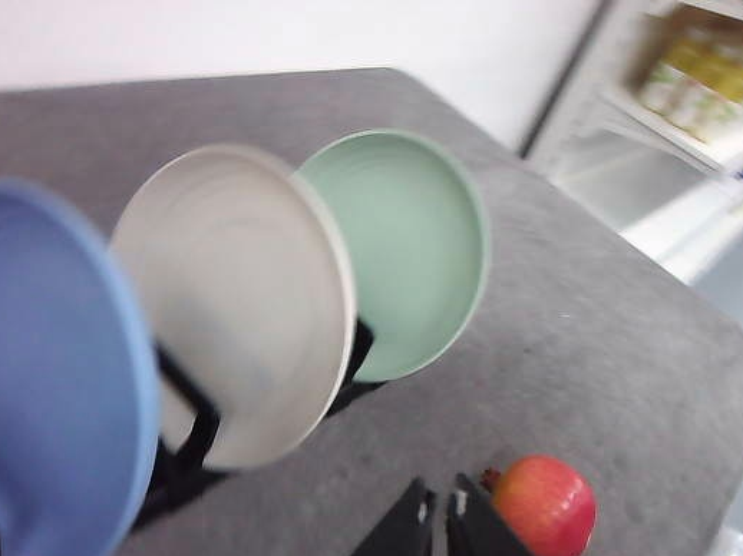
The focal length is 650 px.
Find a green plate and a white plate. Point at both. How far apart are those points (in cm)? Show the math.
Green plate: at (402, 201), depth ≈ 54.3 cm
White plate: at (230, 250), depth ≈ 44.7 cm
Offset across the image ≈ 12.5 cm
Depth offset = 54.3 − 44.7 = 9.6 cm
Straight-line distance = √(offset across the image² + depth offset²) = √(12.5² + 9.6²) = 15.8 cm
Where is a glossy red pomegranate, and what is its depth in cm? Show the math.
Pixel: (545, 502)
Edges: (515, 463), (584, 549)
Apparent size = √((584 − 515)² + (549 − 463)²) = 110 px
Actual size ≈ 7.9 cm
Distance from the camera = focal length × actual size ÷ apparent size = 650 × 7.9 ÷ 110 = 46.7 cm
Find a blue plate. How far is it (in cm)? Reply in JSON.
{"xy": [58, 373], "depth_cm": 34.8}
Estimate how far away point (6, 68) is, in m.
0.649
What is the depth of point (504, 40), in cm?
132.9
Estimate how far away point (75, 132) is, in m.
0.658
